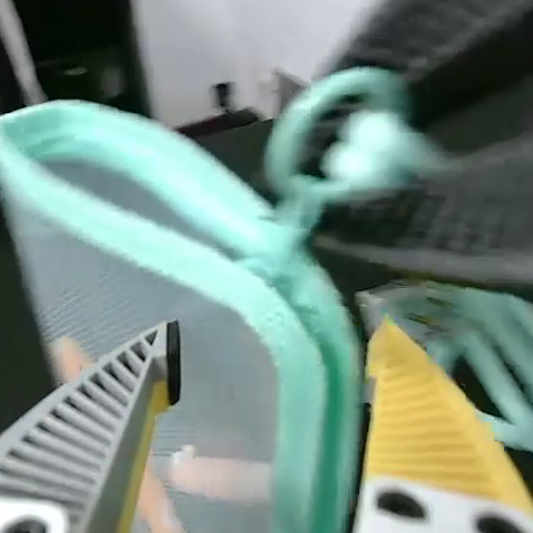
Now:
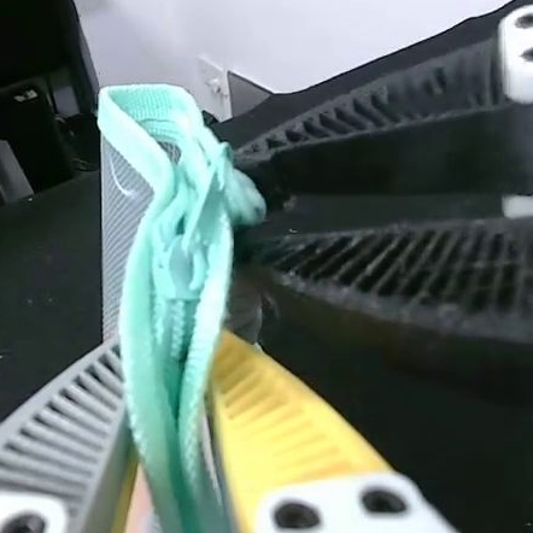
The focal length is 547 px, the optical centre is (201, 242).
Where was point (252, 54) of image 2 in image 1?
[306, 58]
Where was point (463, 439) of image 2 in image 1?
hidden
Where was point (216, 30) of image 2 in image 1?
[273, 30]
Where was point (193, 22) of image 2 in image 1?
[251, 18]
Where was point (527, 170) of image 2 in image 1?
out of view
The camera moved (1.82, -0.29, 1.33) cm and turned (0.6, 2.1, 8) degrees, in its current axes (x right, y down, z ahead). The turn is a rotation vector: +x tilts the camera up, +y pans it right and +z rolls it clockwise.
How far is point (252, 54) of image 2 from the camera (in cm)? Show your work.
Match in image 1: (306, 58)
Lens distortion: small
With the camera's turn undone = (306, 58) rotated by (-0.6, -2.1, -8) degrees = (259, 54)
Parallax in x = 259 - 252 = 7 px, too small to triangulate
Depth by eye ≈ 134.3 cm
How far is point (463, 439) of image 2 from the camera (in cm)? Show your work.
Match in image 1: hidden, so can't triangulate
Depth by eye ≈ 27.5 cm
